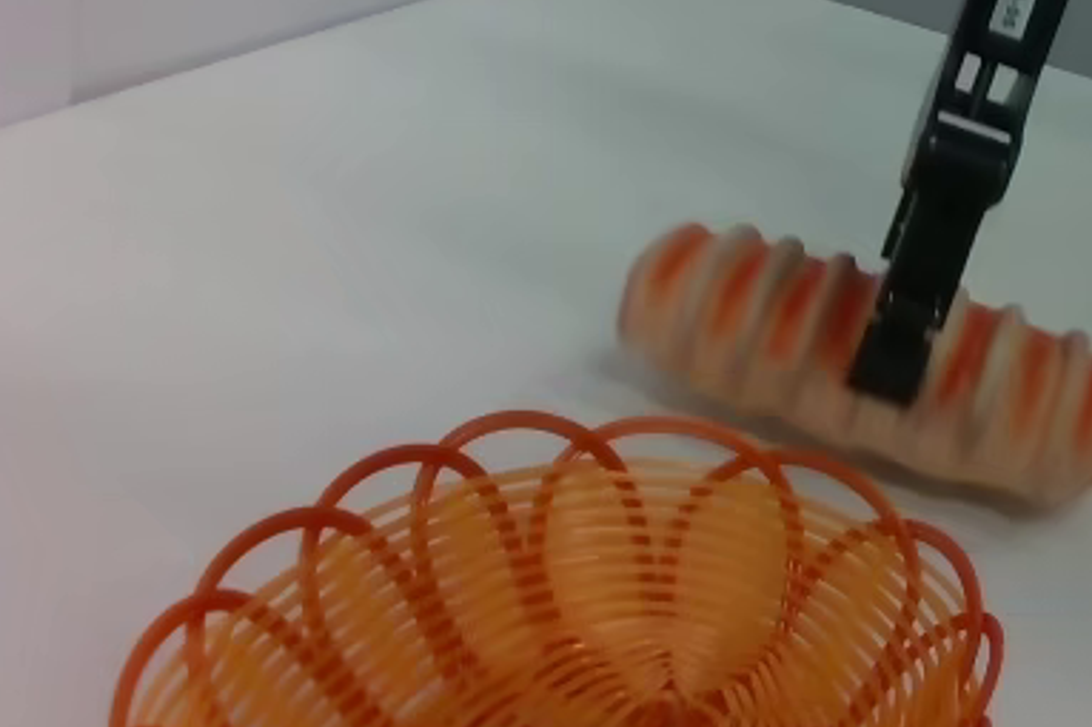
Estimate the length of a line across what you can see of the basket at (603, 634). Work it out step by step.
True size ≈ 14.9 cm
Opposite edges: (158, 620), (993, 620)
Apparent size = 993 − 158 = 835 px
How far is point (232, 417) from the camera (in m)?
0.42
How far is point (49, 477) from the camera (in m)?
0.39
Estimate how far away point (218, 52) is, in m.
0.63
